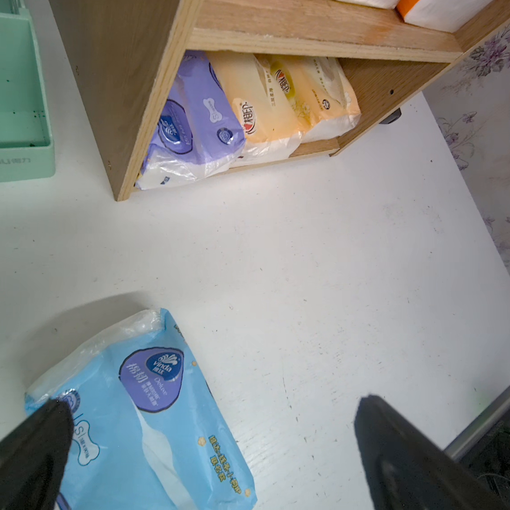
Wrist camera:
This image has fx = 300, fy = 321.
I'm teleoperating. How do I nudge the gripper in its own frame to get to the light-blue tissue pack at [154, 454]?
Left by 3.8 cm, then down by 10.5 cm, then forward by 4.7 cm.
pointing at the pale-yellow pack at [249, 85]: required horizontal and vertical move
Right by 3.3 cm, then up by 8.1 cm.
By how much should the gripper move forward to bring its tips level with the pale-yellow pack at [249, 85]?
Roughly 26.5 cm.
